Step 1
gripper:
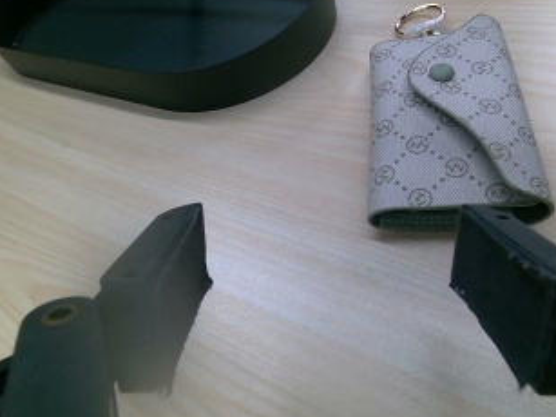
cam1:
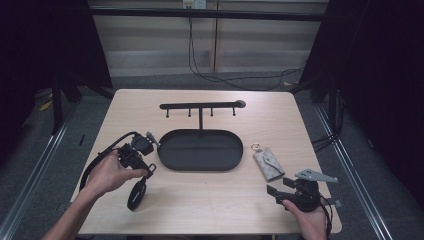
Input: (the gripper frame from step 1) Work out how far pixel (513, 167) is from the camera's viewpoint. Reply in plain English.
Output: Looks like 5.2 in.
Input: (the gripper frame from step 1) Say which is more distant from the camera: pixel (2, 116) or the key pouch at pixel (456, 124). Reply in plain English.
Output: I'd go with pixel (2, 116).
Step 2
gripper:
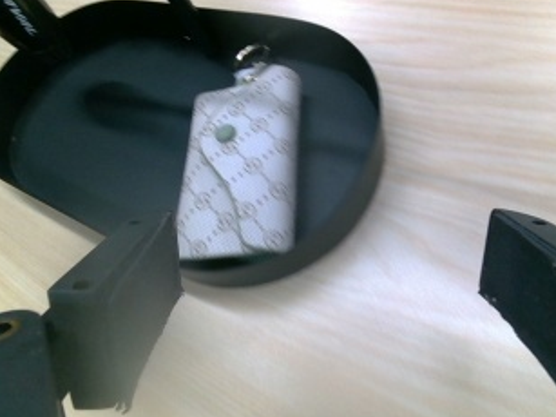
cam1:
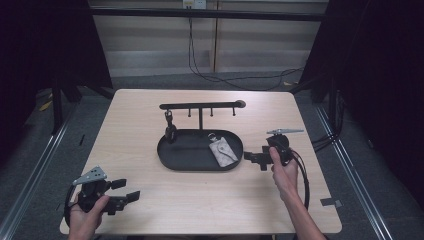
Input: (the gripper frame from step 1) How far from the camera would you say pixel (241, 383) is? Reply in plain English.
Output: Pixel (241, 383) sits about 5.7 in away.
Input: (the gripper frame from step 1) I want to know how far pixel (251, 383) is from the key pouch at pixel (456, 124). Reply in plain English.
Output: I'd say 5.0 in.
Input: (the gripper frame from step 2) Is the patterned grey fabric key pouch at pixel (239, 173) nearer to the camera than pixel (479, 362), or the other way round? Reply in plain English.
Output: pixel (479, 362)
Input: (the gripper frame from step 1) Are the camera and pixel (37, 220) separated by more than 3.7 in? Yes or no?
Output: yes
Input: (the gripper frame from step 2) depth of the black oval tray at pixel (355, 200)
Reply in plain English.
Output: That's 6.8 in.
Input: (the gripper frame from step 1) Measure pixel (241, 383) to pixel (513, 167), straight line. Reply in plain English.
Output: Around 4.9 in, point to point.
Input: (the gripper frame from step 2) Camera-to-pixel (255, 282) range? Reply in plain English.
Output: 7.3 in or so.
